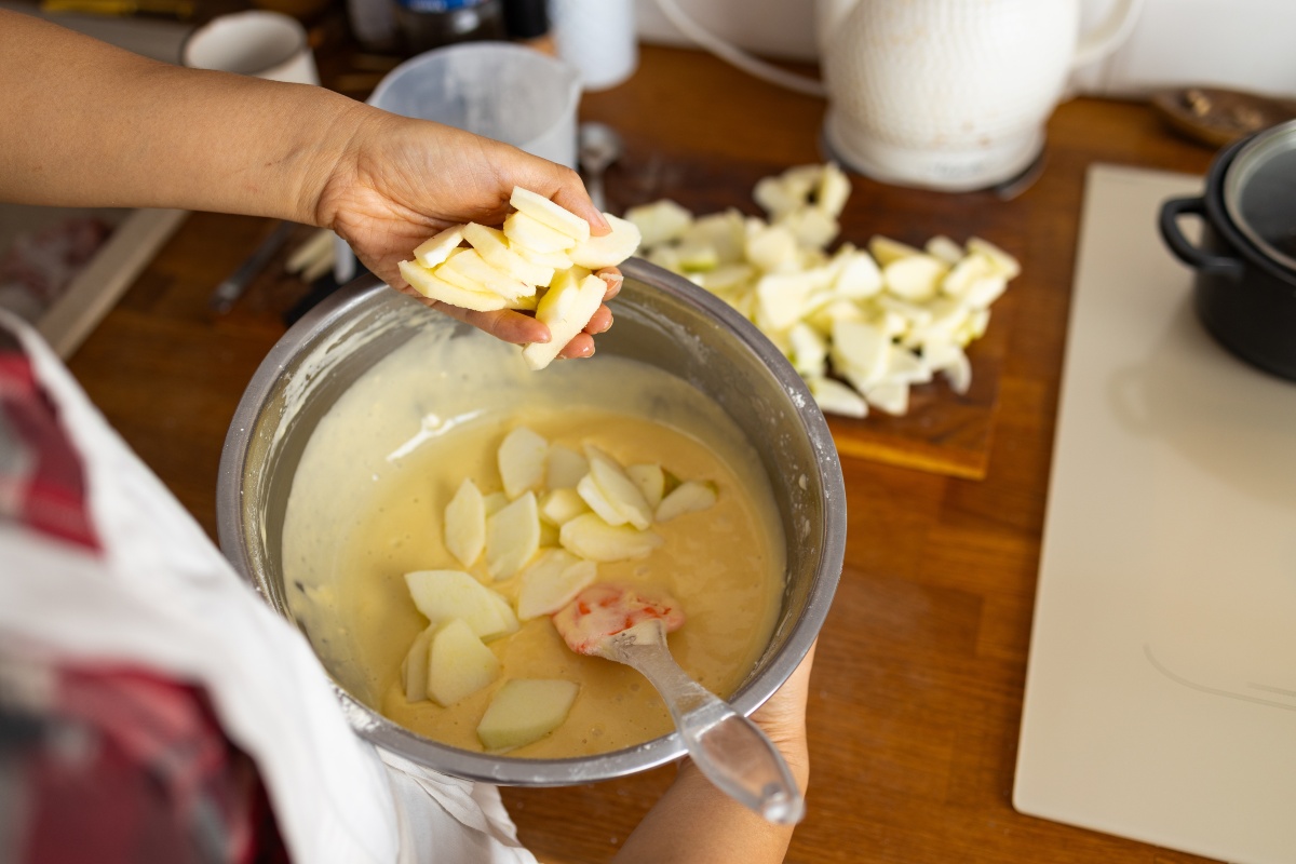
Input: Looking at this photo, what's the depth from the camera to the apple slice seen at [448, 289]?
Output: 55.9 centimeters
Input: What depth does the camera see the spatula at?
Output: 50.6 centimeters
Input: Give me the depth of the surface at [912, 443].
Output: 70.1 centimeters
